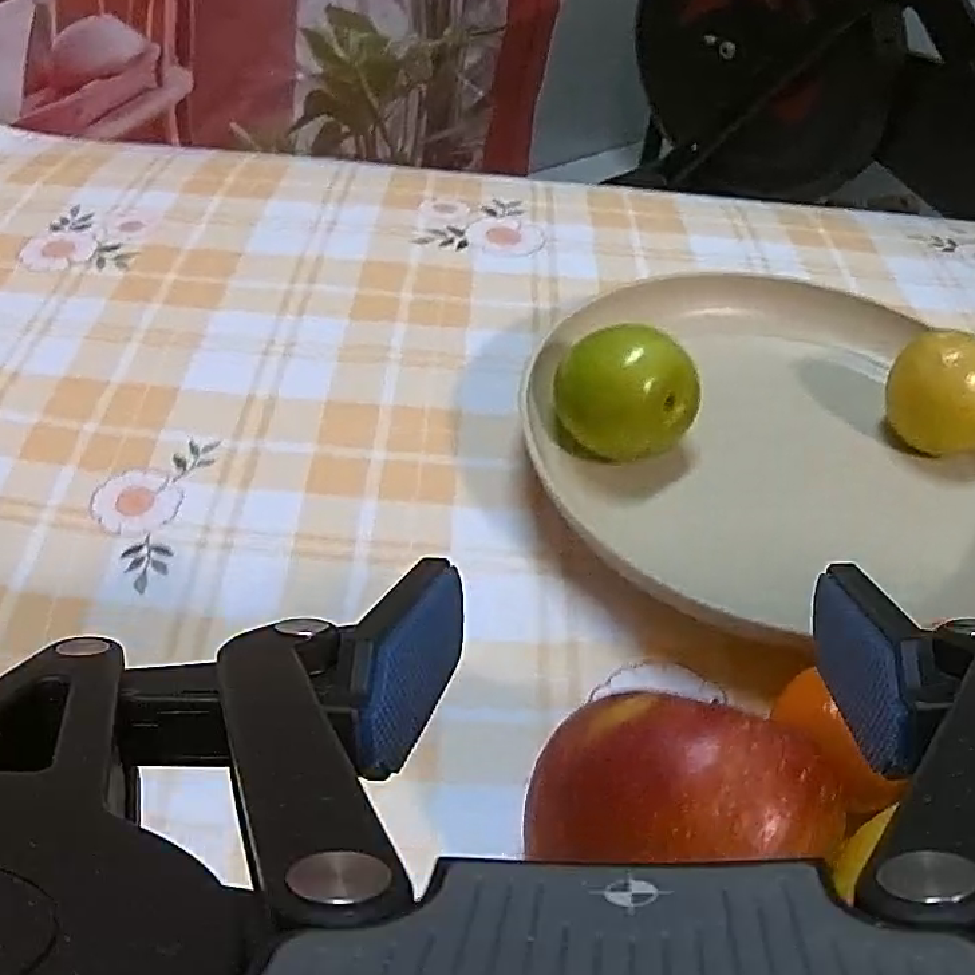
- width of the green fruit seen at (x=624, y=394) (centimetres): 5.0
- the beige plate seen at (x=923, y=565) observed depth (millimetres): 318
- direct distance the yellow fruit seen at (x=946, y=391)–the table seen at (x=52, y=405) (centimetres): 32.5
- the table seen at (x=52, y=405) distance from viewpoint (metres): 0.320
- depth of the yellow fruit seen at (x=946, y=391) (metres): 0.351
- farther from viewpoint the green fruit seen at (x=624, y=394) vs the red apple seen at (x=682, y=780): green fruit
